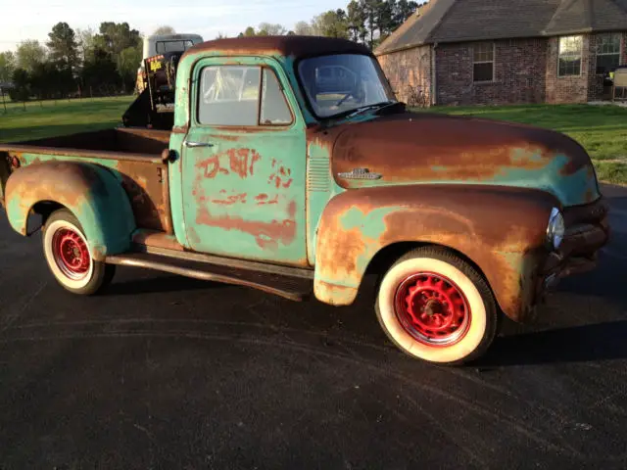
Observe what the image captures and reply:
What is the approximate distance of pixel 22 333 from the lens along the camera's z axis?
4117 mm

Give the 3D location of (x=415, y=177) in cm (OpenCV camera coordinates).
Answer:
(63, -35, 340)

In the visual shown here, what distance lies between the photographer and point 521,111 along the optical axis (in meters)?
20.1

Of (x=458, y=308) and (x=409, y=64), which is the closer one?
(x=458, y=308)

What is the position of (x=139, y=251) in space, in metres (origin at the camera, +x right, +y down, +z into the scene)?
(-1.43, 0.13, 4.56)

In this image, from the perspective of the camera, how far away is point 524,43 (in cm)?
2262

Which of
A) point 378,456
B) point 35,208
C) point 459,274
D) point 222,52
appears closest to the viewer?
point 378,456

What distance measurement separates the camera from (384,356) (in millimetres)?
3572

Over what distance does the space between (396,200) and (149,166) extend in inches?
82.3

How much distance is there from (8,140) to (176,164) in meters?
15.9

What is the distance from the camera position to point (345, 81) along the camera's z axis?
13.4 ft

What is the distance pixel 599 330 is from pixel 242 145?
2.76m

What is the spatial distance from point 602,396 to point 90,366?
3071 millimetres

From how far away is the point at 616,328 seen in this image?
3.83 m

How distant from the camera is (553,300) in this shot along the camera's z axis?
436cm

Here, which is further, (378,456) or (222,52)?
(222,52)

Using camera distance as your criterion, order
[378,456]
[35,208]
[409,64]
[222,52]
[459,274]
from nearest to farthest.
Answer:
[378,456]
[459,274]
[222,52]
[35,208]
[409,64]

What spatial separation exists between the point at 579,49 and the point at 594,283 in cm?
2095

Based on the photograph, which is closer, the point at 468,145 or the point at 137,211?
the point at 468,145

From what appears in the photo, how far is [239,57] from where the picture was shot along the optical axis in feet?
12.6

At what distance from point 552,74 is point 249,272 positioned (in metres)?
22.5

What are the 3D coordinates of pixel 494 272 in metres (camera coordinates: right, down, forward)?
(1.00, 0.21, 3.06)

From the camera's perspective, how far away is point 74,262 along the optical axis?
493 cm
